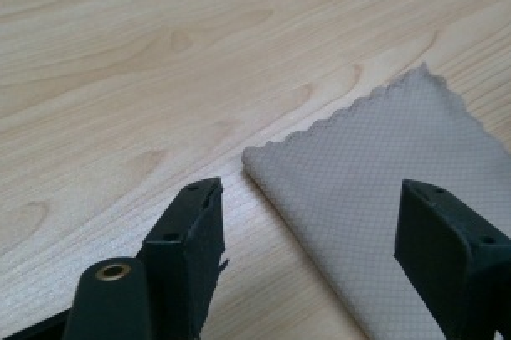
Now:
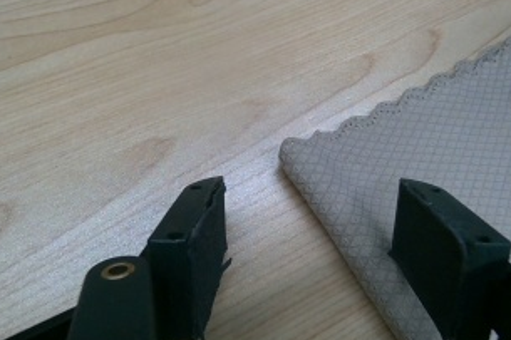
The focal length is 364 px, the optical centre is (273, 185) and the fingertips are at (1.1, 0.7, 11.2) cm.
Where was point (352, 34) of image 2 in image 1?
[296, 70]
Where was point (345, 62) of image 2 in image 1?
[291, 91]
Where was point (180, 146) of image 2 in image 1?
[170, 156]
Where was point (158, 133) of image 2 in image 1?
[153, 147]
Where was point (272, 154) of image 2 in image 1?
[237, 160]
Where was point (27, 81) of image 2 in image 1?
[52, 112]
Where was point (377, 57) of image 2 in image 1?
[315, 87]
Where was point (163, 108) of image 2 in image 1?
[156, 129]
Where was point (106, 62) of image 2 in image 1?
[111, 97]
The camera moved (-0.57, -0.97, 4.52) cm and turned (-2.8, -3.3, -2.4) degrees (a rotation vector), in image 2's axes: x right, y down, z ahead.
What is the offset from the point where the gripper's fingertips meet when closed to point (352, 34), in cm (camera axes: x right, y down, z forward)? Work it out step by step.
Same point in image 1: (296, 70)
Lens distortion: small
With the camera's turn undone = (296, 70) rotated by (2.8, 3.3, 2.4) degrees = (323, 51)
Shift in x = 323 - 352 = -29 px
Pixels from centre = 323 - 273 = 50 px
Depth = (focal length · move right - pixels from centre · move ahead) / shift = (364 · (-0.57) - 50 · 4.52) / (-29) = (-207.48 - 226) / (-29) = -433.48 / (-29) = 14.9 cm
Right of the camera = (x - centre x) · depth / focal length = (352 - 273) · 14.9 / 364 = 3.2 cm
Down from the camera = (y - centre y) · depth / focal length = (34 - 185) · 14.9 / 364 = -6.2 cm
Offset = (right, down, depth) - fingertips = (3.2, -6.2, 14.9) - (1.1, 0.7, 11.2) = (2.1, -6.9, 3.7) cm
Between the fingers? no
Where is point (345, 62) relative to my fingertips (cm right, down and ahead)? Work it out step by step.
Same point in image 1: (291, 91)
Lens distortion: small
With the camera's turn undone = (291, 91) rotated by (2.8, 3.3, 2.4) degrees = (317, 73)
Shift in x = 317 - 345 = -28 px
Pixels from centre = 317 - 273 = 44 px
Depth = (focal length · move right - pixels from centre · move ahead) / shift = (364 · (-0.57) - 44 · 4.52) / (-28) = (-207.48 - 198.88) / (-28) = -406.36 / (-28) = 14.5 cm
Right of the camera = (x - centre x) · depth / focal length = (345 - 273) · 14.5 / 364 = 2.9 cm
Down from the camera = (y - centre y) · depth / focal length = (62 - 185) · 14.5 / 364 = -4.9 cm
Offset = (right, down, depth) - fingertips = (2.9, -4.9, 14.5) - (1.1, 0.7, 11.2) = (1.8, -5.6, 3.3) cm
Between the fingers? no
